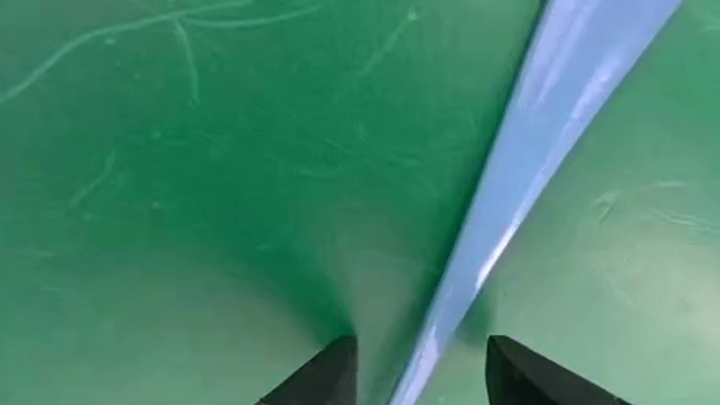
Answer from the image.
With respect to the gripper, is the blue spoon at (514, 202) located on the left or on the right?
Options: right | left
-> right
